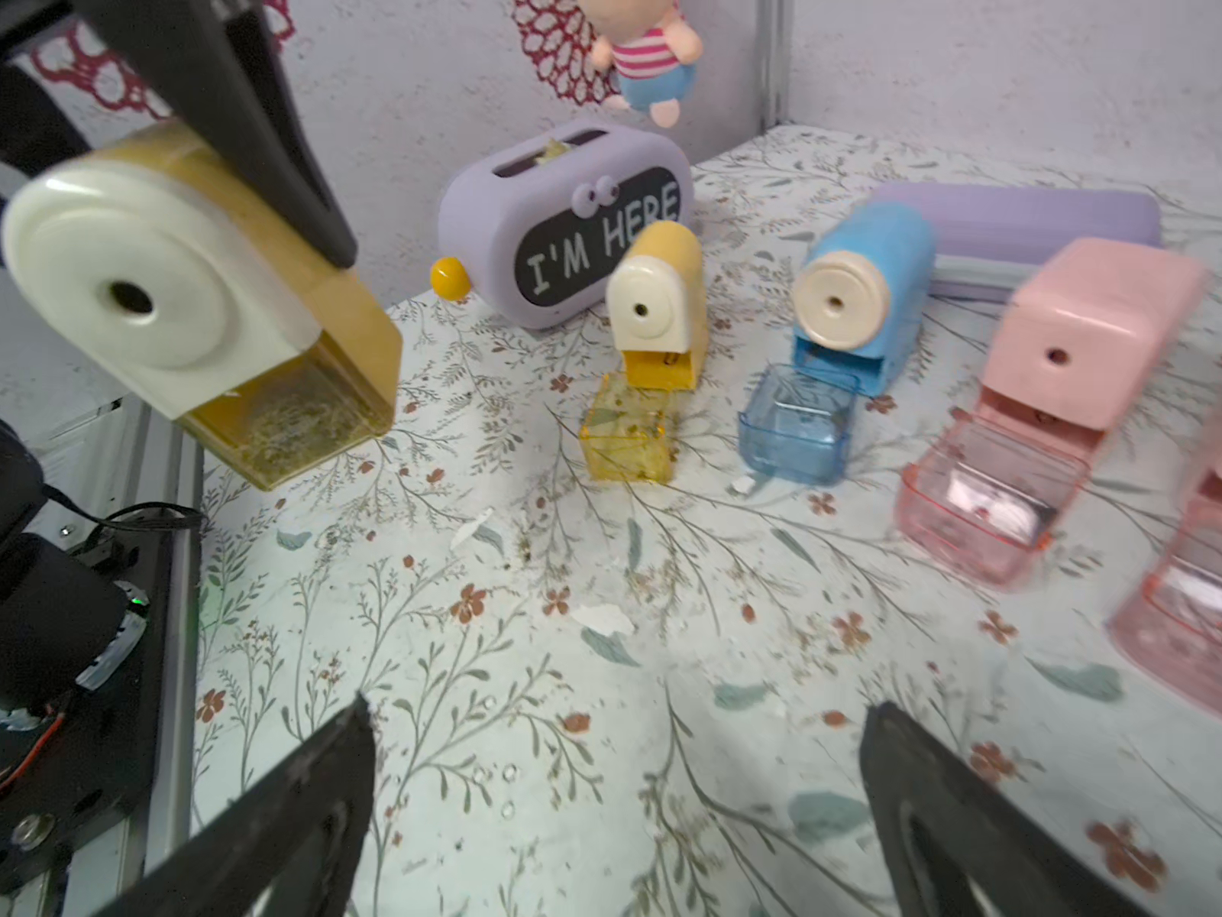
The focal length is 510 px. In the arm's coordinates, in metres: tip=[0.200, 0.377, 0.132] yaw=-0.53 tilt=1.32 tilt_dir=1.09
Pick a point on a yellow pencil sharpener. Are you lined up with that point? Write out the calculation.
Yellow pencil sharpener: pixel (156, 302)
Spot straight below the gripper: (694, 890)
Gap right in the picture ≈ -0.096 m
Gap up in the picture ≈ 0.069 m
Picture right, in the arm's axes = (cos(yaw), sin(yaw)) = (cos(-0.53), sin(-0.53)) = (0.863, -0.506)
Picture up, in the arm's axes = (-sin(yaw), cos(yaw)) = (0.506, 0.863)
Move = gap right × picture right + gap up × picture up = -0.096 × (0.863, -0.506) + 0.069 × (0.506, 0.863) = (-0.048, 0.108) m
Goal = tip + move = (0.200, 0.377) + (-0.048, 0.108) = (0.152, 0.485) m
Length of the move = √((-0.048)² + 0.108²) = 0.118 m
Lined up (within 0.02 m)? 0.118 ≥ 0.02, so no
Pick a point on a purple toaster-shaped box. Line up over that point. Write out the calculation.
Purple toaster-shaped box: pixel (570, 222)
Spot straight below the gripper: (694, 890)
Gap right in the picture ≈ -0.047 m
Gap up in the picture ≈ 0.350 m
Picture right, in the arm's axes = (cos(yaw), sin(yaw)) = (cos(-0.53), sin(-0.53)) = (0.863, -0.506)
Picture up, in the arm's axes = (-sin(yaw), cos(yaw)) = (0.506, 0.863)
Move = gap right × picture right + gap up × picture up = -0.047 × (0.863, -0.506) + 0.350 × (0.506, 0.863) = (0.137, 0.326) m
Goal = tip + move = (0.200, 0.377) + (0.137, 0.326) = (0.337, 0.703) m
Length of the move = √(0.137² + 0.326²) = 0.354 m
Already lined up (within 0.02 m)? 0.354 ≥ 0.02, so no
